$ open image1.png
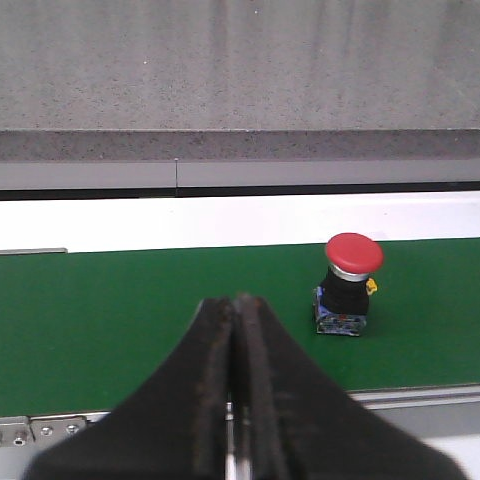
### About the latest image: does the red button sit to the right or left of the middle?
right

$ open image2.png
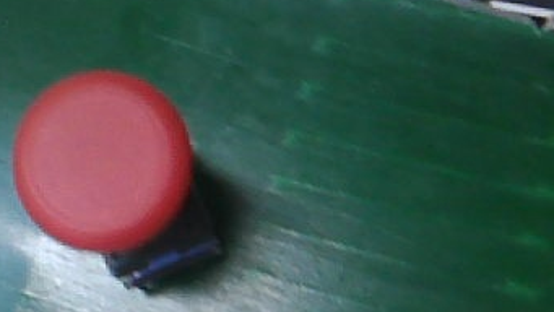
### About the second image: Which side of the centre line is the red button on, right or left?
left

